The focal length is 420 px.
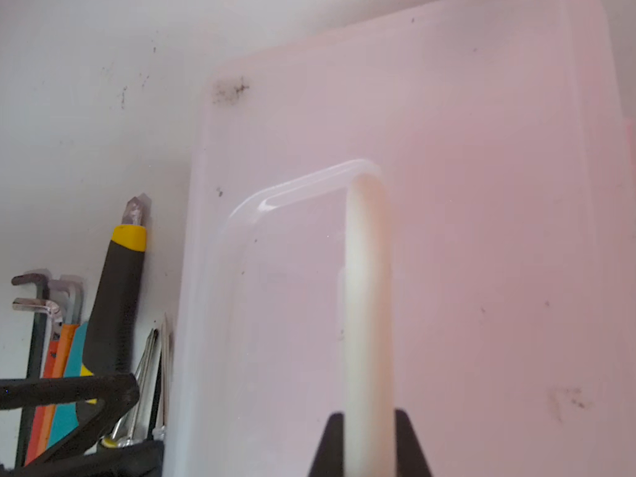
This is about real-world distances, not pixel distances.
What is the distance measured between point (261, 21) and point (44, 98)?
0.279 metres

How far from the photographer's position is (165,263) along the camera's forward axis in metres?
0.339

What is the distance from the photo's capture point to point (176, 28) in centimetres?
38.0

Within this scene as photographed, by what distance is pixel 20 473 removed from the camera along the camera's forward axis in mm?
149

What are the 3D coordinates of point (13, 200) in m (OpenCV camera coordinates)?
(-0.307, -0.040, 0.459)

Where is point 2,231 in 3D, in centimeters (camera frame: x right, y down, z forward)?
(-31.6, -1.1, 45.8)

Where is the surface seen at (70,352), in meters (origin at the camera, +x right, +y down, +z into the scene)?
(-0.196, 0.083, 0.367)

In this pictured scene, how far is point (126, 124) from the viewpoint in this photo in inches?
15.40

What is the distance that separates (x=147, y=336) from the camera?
338 mm

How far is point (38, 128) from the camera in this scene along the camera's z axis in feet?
1.514

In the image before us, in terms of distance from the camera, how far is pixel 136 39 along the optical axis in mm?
407

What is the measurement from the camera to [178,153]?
1.154 ft

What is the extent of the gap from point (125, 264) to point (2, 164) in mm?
255

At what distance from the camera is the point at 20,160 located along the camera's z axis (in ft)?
1.531
